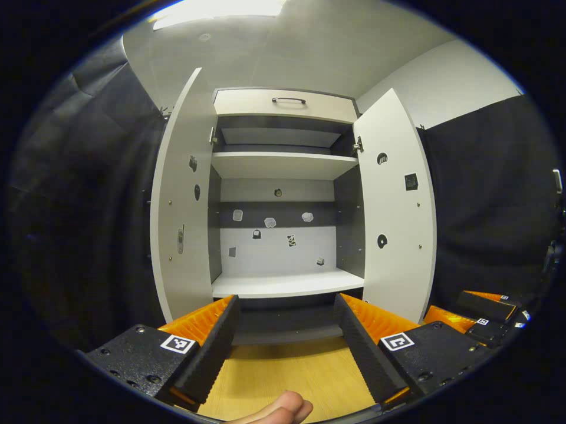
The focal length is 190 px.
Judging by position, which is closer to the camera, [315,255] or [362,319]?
[362,319]

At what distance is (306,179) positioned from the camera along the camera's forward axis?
0.391m

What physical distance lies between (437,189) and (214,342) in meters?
0.728

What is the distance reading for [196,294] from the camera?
0.526ft

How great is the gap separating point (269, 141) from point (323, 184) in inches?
6.06

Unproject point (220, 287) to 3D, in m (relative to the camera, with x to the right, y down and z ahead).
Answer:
(-0.094, 0.128, 0.252)

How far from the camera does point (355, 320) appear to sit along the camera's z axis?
9.3cm

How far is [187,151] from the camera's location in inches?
6.11

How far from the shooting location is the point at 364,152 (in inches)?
9.69

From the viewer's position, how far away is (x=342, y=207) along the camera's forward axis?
35.2 centimetres

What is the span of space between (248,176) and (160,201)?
258 millimetres

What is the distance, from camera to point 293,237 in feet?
1.251

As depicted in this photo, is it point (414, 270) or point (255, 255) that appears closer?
point (414, 270)

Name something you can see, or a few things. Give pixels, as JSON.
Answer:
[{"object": "wooden floor", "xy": [286, 371]}]

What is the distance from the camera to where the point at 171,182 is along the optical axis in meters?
0.128

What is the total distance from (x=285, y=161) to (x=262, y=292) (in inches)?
8.68

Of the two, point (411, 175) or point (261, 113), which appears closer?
point (411, 175)

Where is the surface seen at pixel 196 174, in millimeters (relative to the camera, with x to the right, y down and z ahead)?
(-95, -47, 189)
